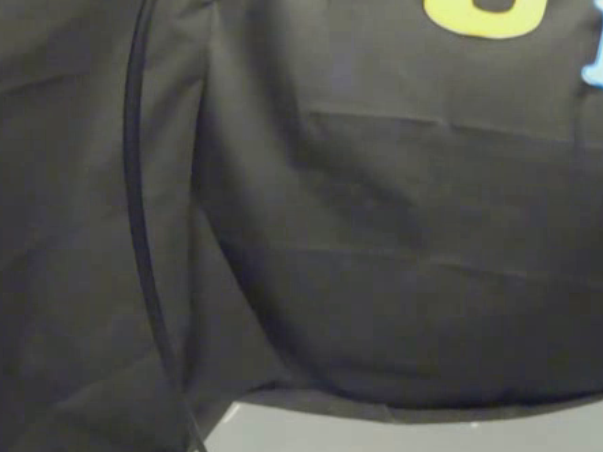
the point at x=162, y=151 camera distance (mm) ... 1060
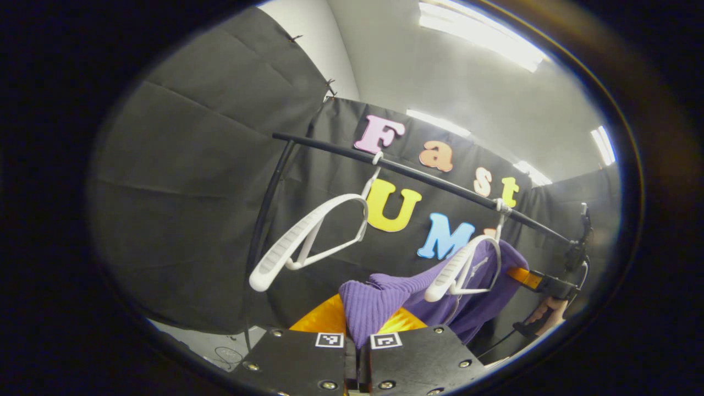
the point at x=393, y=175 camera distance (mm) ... 1151
